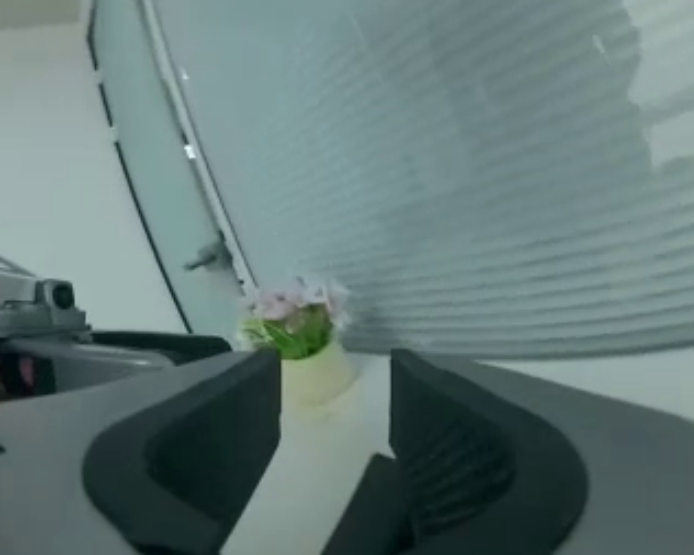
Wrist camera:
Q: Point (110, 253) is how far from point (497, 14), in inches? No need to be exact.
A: 67 inches
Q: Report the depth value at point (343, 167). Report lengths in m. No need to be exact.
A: 0.51 metres
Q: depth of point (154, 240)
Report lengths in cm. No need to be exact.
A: 140 centimetres
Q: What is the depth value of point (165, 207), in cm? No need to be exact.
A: 109 centimetres
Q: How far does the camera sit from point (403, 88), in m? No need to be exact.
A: 0.38 metres
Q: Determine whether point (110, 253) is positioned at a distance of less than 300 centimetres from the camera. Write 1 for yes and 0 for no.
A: 1
